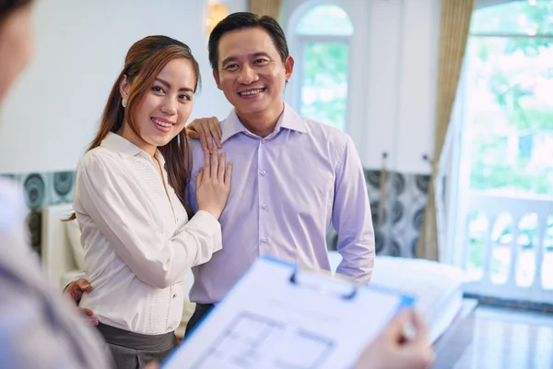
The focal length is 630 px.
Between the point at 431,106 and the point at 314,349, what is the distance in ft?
17.7

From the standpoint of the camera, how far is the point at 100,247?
1.58 meters

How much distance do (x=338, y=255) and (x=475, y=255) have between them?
218 centimetres

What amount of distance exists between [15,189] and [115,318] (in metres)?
0.90

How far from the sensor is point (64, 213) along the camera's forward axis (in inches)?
153

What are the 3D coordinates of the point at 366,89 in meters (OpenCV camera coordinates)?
(0.89, -0.94, 6.20)

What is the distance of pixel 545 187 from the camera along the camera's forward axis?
19.0 feet

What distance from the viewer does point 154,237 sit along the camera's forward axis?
150 cm

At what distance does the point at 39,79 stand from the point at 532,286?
179 inches

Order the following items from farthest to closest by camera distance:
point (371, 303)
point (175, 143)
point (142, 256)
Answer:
point (175, 143)
point (142, 256)
point (371, 303)

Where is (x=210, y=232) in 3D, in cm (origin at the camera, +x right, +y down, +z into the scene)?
(-17, 13, 166)

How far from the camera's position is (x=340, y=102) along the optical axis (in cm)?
653

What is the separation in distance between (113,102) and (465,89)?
4.81m

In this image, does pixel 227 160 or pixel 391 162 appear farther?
pixel 391 162

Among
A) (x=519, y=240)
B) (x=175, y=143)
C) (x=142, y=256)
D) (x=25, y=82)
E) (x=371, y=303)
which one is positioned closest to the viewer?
(x=371, y=303)

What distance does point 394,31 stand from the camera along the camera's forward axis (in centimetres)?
606

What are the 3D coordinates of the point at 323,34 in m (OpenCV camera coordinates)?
(0.49, -1.56, 6.52)

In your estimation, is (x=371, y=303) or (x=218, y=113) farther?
(x=218, y=113)

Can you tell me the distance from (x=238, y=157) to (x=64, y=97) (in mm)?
2377

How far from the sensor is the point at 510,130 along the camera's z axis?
232 inches

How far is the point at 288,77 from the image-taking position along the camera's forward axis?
219cm

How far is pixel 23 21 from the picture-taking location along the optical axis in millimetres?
703

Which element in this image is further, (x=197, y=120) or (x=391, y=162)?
(x=391, y=162)
